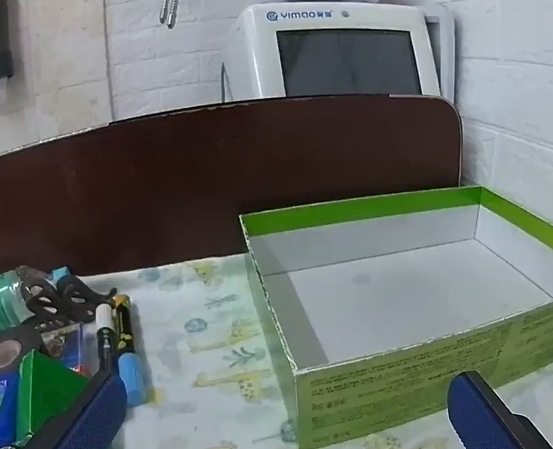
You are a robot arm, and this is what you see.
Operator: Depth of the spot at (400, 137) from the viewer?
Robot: 14.5 inches.
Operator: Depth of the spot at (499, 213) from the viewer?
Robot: 14.2 inches.
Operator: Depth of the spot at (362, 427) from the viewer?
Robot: 7.5 inches.
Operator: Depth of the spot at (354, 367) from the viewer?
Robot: 6.6 inches.
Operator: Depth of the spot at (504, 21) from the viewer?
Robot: 11.8 inches.
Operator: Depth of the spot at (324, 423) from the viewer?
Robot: 7.2 inches.
